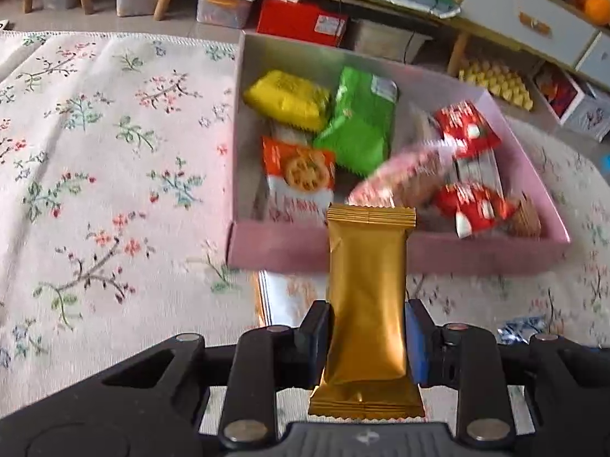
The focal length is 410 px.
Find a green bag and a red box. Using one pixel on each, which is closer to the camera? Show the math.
Green bag: at (356, 134), depth ~ 28.3 cm
Red box: at (294, 20), depth ~ 98.1 cm
Compare the depths: 28.3 < 98.1
Answer: green bag
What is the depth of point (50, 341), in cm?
15.8
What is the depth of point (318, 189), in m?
0.251
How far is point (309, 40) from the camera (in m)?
1.030
